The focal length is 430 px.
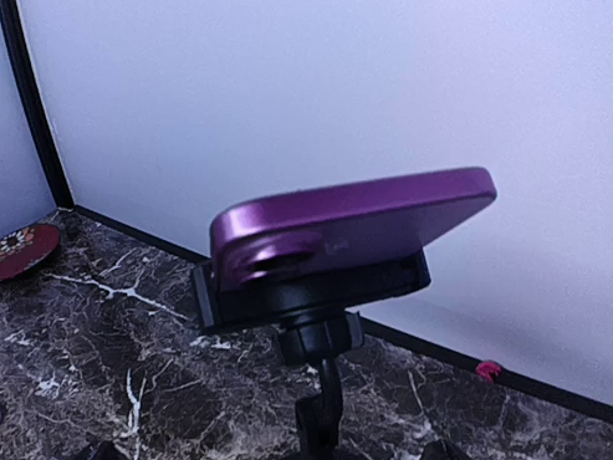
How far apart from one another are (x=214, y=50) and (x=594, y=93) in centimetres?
34.1

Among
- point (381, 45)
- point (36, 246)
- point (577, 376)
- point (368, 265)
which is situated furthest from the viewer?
point (36, 246)

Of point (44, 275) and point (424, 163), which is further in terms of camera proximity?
point (44, 275)

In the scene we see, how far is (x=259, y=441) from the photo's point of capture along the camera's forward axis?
31.5 centimetres

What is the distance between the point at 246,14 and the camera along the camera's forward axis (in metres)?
0.357

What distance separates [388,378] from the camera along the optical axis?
0.363 m

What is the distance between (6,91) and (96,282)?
43.7cm

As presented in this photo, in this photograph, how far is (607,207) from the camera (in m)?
0.262

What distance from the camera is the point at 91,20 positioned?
1.570ft

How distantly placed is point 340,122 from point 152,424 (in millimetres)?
312

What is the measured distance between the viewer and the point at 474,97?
0.288 meters

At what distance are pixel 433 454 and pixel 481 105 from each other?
0.868ft

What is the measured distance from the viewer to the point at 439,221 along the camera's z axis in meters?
0.107

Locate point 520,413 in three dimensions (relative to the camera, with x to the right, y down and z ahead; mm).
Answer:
(189, 154, 315)

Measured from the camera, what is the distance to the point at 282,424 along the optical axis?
328 mm

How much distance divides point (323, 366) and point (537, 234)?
24.7 centimetres

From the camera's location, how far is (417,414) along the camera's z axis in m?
0.328

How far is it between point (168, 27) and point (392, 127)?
0.269 m

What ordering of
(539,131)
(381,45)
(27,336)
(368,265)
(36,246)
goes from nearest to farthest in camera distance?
(368,265)
(539,131)
(381,45)
(27,336)
(36,246)

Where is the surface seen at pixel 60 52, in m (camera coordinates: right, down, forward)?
(-0.380, -0.286, 0.554)

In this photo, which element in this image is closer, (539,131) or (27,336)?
(539,131)

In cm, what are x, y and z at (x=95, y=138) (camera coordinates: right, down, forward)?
(-33.1, -14.9, 60.6)

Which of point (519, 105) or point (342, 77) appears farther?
point (342, 77)
